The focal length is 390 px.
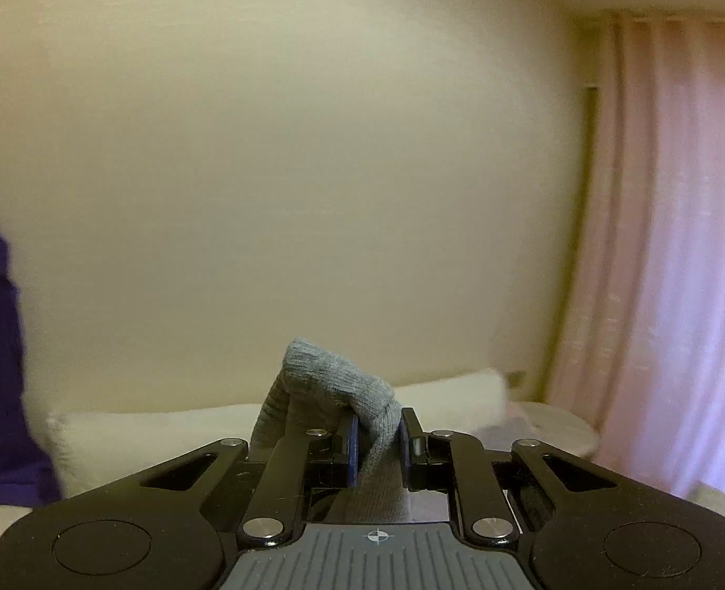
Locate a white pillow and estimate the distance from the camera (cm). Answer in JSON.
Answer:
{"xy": [168, 440], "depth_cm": 79.1}

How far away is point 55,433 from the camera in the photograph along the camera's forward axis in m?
0.68

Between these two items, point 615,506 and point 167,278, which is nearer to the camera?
point 615,506

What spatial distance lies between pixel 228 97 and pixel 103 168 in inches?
13.32

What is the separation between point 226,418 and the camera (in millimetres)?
840

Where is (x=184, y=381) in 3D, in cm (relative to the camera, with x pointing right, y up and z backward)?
(-46.8, -22.1, -92.3)

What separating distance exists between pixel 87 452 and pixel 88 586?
3.139ft

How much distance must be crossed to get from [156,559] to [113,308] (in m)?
0.96

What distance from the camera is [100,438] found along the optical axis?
0.72 m

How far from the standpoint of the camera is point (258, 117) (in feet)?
2.81

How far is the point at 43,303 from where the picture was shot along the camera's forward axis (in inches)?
27.99

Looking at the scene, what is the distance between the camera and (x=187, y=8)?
2.253 feet

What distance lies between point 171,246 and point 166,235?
0.03m

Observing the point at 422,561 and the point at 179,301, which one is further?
the point at 179,301

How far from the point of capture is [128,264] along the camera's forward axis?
806 mm

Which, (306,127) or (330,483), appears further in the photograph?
(306,127)

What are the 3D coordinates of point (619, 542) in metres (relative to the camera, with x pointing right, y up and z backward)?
(0.042, -0.039, -0.043)

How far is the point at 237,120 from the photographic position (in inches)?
32.86

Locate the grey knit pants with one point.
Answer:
(337, 382)
